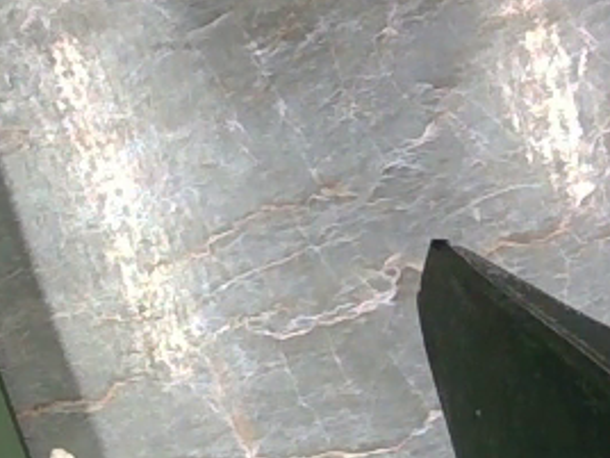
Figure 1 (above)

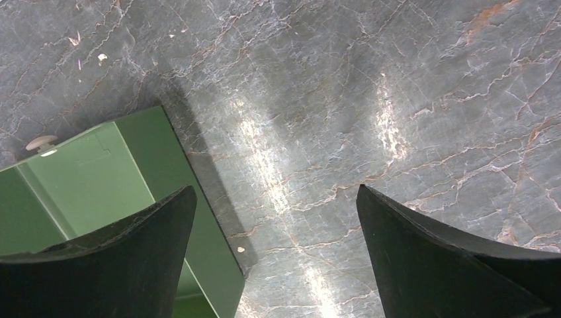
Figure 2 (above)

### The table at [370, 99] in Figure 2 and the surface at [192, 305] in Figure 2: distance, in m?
0.263 metres

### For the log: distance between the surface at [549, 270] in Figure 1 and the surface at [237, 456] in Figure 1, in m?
0.097 metres

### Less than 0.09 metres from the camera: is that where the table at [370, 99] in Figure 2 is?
no

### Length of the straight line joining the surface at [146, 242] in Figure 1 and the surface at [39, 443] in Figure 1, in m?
0.072 metres

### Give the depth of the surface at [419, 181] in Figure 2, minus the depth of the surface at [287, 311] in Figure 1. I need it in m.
-0.037 metres

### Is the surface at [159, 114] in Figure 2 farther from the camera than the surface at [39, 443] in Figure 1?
no

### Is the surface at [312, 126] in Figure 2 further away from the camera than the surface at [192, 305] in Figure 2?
no

